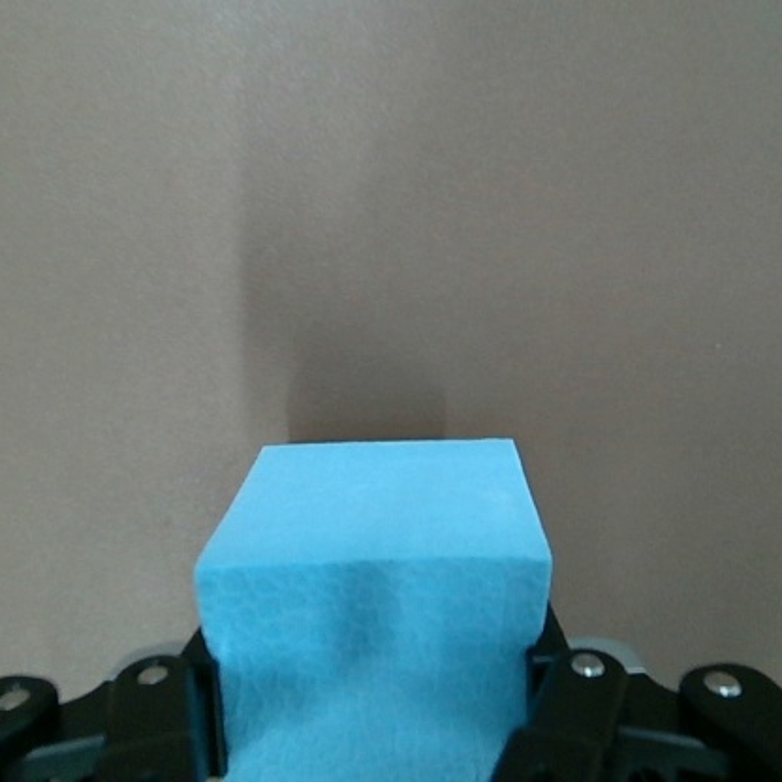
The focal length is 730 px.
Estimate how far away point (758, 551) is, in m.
0.196
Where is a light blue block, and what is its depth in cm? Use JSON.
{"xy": [375, 576], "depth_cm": 11.9}
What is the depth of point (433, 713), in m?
0.124
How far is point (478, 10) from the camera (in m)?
0.169
